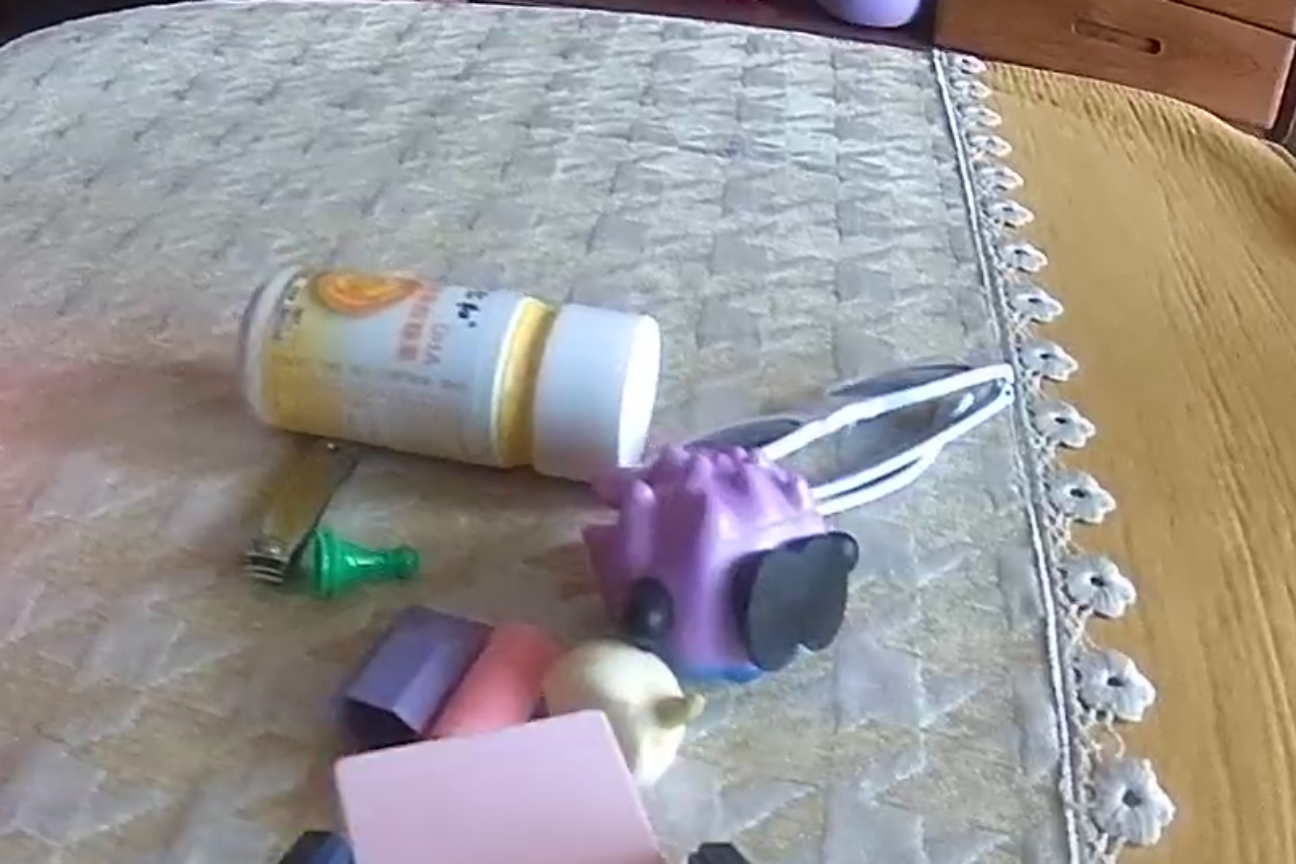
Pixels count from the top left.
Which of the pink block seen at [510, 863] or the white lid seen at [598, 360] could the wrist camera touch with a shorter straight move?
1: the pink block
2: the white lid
1
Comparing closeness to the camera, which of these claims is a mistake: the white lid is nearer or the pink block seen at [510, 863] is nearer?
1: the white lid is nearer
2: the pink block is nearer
1
